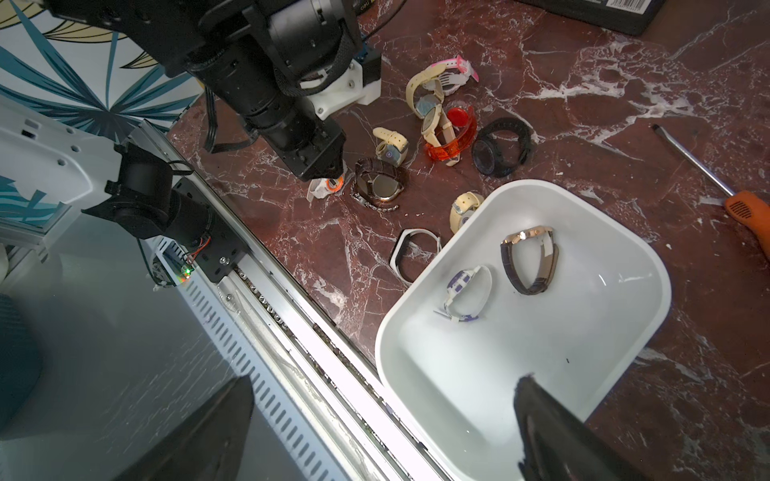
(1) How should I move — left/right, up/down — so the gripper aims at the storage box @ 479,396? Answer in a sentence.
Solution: Relative to where the gripper currently aims, the storage box @ 479,396 lies 105 mm to the right and 178 mm down.
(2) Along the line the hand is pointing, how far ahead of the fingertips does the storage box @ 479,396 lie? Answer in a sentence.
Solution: In the pointing direction, the distance still to close between the jaws and the storage box @ 479,396 is 122 mm.
